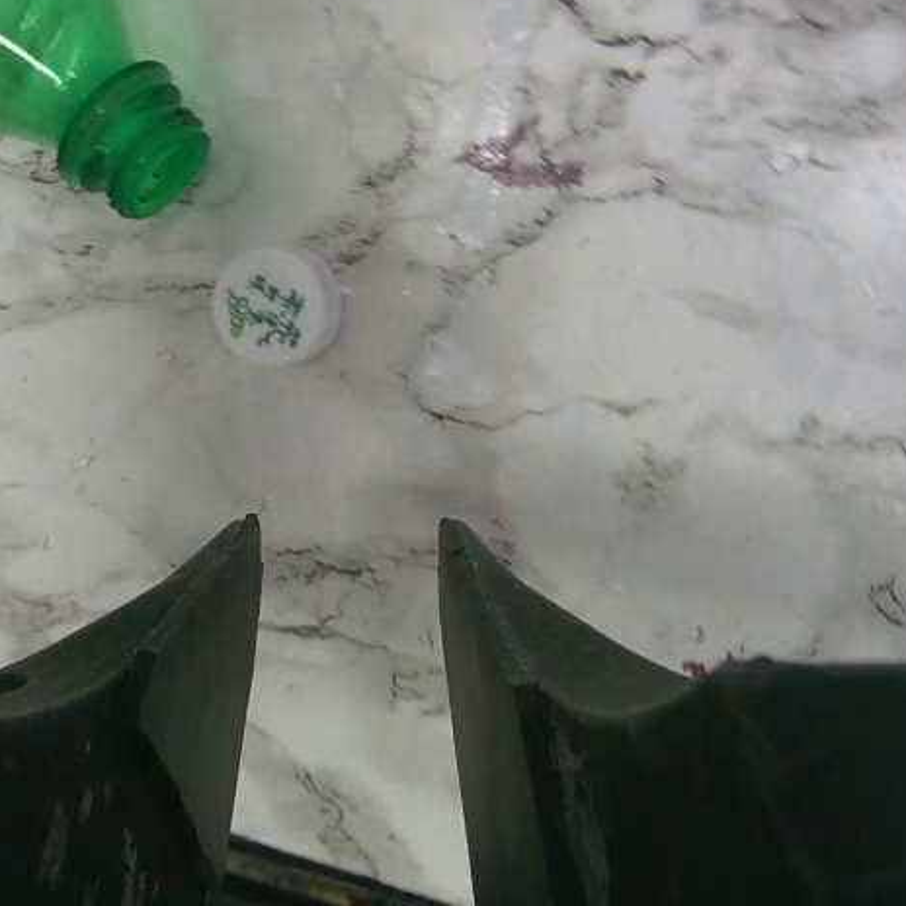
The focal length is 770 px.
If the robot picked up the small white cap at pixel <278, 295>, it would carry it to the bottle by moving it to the left in the frame.
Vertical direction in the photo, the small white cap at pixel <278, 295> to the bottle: up.
